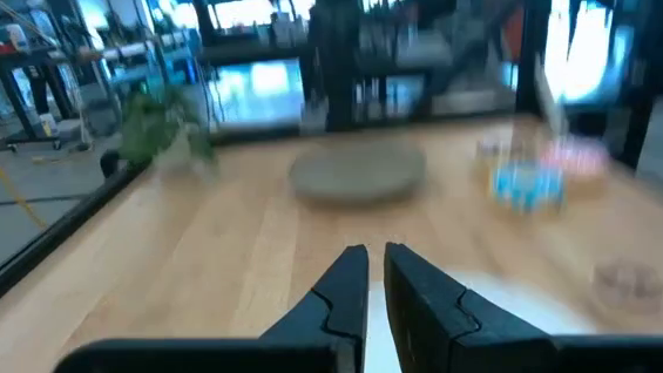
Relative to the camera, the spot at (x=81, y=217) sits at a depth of 496 millimeters.
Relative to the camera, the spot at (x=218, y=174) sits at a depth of 594 millimeters.
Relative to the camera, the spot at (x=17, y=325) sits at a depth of 338 millimeters.
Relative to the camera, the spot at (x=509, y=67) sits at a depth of 696 millimeters.
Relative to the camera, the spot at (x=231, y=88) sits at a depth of 922 millimeters.
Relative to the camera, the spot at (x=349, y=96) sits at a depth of 713 millimeters.
